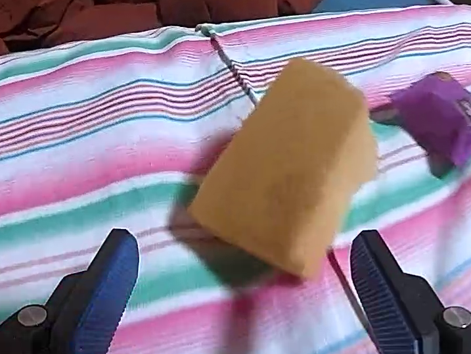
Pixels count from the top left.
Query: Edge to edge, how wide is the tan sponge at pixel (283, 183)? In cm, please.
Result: around 5.5 cm
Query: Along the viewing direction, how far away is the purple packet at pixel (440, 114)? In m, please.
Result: around 0.206 m
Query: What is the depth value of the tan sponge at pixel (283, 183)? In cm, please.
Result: around 14.7 cm
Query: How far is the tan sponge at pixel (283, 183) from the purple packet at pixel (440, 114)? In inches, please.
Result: around 4.6 in
